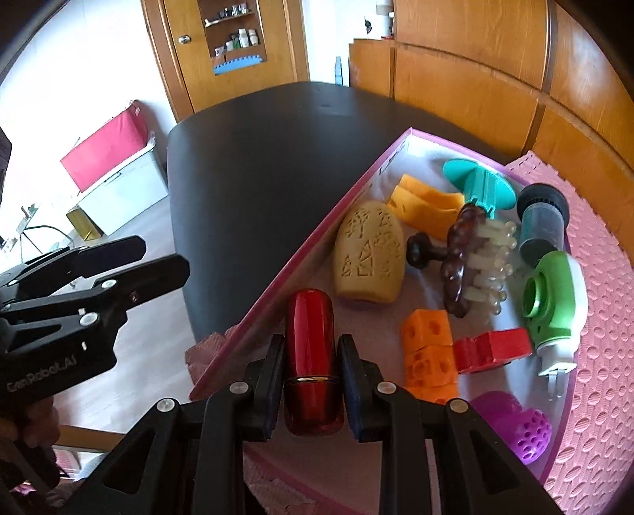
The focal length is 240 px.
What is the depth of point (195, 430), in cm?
6.2
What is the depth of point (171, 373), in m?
0.686
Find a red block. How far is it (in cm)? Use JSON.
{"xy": [494, 349], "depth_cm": 8.6}
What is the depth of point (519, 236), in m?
0.158
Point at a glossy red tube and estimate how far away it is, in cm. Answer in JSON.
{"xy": [313, 403], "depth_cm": 9.0}
